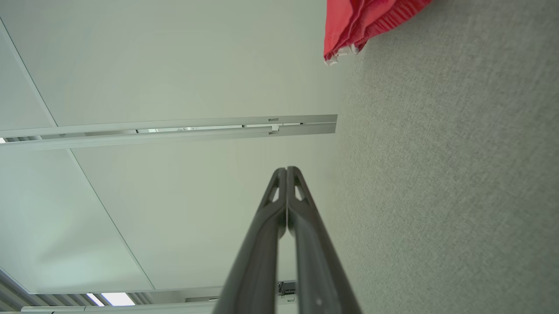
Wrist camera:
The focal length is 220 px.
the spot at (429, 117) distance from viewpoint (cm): 16.9
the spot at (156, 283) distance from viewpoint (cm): 117.7
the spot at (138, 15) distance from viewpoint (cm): 58.4
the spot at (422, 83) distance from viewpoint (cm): 17.7
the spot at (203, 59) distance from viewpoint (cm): 65.2
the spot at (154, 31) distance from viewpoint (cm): 60.6
